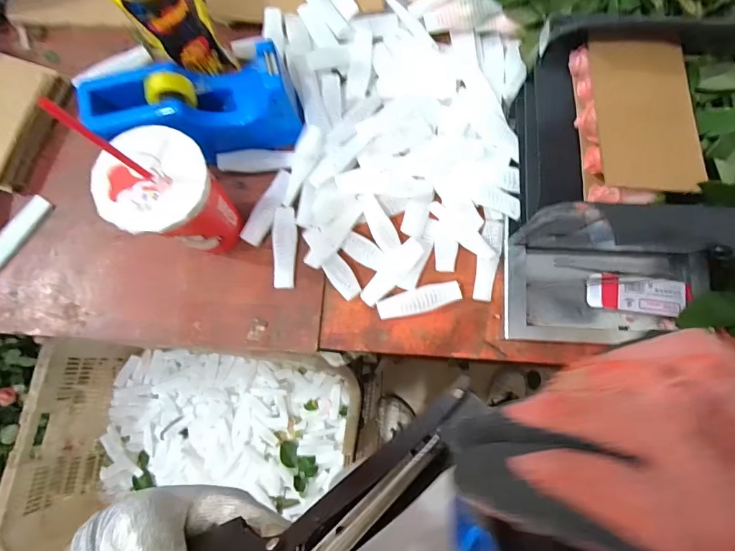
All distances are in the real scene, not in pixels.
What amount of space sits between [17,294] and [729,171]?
69.0 cm

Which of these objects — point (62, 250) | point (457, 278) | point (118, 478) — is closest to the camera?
point (457, 278)

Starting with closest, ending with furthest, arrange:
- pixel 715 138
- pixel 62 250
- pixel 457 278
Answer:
pixel 715 138 → pixel 457 278 → pixel 62 250

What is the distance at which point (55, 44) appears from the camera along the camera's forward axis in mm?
597

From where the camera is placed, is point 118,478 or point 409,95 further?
point 118,478

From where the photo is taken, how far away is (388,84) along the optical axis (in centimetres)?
50.6

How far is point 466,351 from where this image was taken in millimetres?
455

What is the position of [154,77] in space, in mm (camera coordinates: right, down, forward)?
(-200, -189, 428)

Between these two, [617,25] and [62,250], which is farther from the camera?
[62,250]

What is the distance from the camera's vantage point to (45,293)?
0.504 m

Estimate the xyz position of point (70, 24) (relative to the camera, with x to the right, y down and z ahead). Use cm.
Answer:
(-38.6, -33.1, 60.1)

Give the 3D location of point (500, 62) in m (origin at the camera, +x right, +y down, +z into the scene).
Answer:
(0.156, -0.247, 0.486)

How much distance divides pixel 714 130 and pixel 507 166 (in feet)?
0.598

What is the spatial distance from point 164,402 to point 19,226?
2.492 feet

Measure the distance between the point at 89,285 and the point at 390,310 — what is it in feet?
1.115

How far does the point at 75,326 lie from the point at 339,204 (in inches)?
12.43

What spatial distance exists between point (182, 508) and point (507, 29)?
55.7 centimetres

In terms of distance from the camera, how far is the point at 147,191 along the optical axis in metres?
0.365

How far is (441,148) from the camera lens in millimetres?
475

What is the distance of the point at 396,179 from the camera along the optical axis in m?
0.476

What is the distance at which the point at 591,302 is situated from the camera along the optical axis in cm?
44.8

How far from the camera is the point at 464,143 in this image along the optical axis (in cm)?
47.0

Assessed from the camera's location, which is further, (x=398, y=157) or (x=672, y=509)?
(x=398, y=157)
